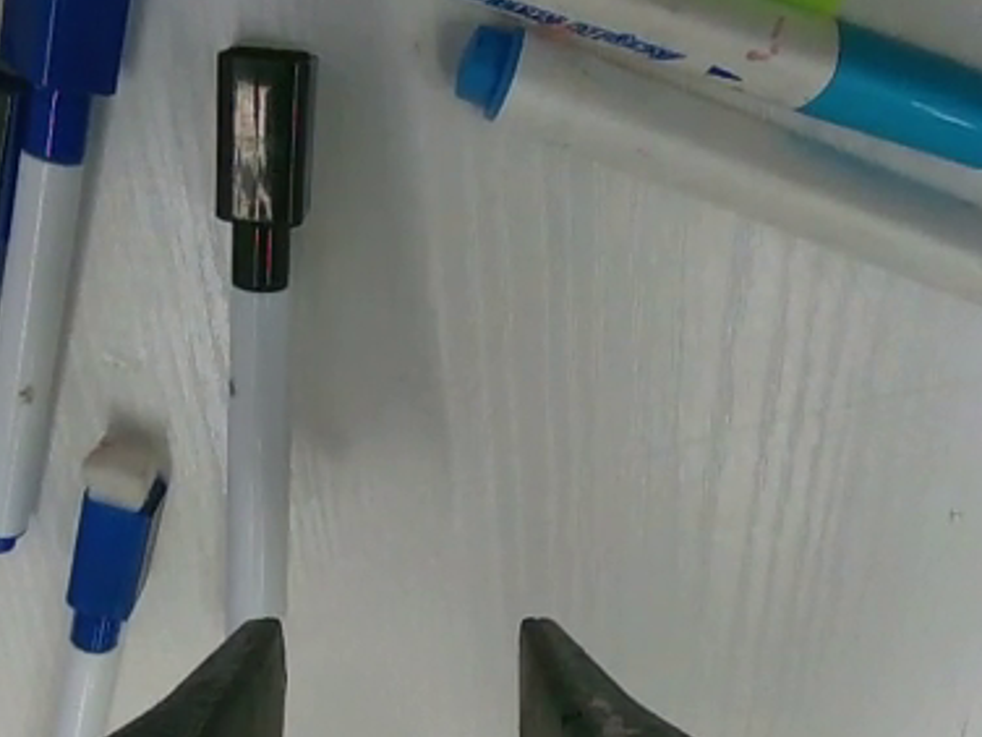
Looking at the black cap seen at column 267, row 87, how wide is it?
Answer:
~1.3cm.
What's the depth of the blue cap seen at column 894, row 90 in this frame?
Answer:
~13.8cm.
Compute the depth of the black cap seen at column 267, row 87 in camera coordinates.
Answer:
~13.8cm.
